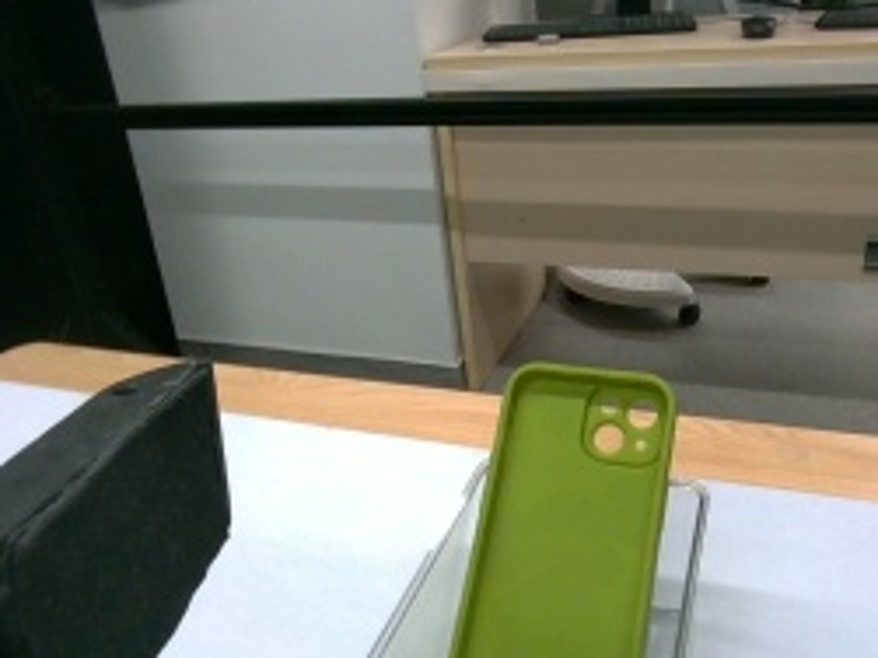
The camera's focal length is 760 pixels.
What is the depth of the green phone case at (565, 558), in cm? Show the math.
True span ≈ 7.4 cm
Edges: (474, 546), (651, 571)
Apparent span = sqrt((651 - 474)^2 + (571 - 546)^2) = 179 px
Distance = focal length * true span / apparent span = 760 * 7.4 / 179 = 31.4 cm
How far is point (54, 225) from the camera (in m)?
1.453
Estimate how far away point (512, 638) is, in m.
0.304
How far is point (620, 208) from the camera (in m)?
1.477
